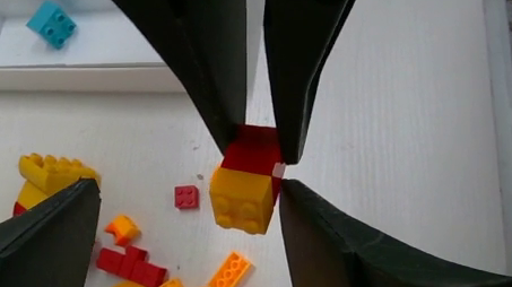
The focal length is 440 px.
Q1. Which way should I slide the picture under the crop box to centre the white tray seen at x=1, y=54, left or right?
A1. right

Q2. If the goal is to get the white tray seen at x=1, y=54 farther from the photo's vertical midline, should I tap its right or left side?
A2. right

